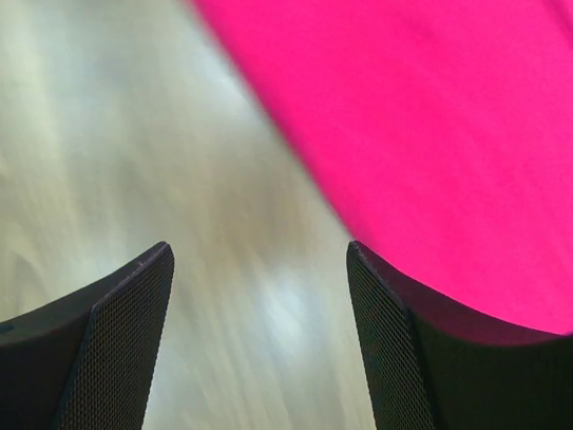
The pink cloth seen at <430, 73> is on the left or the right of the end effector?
Right, as far as I can tell.
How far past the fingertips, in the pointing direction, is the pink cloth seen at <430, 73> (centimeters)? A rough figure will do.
12 cm ahead.
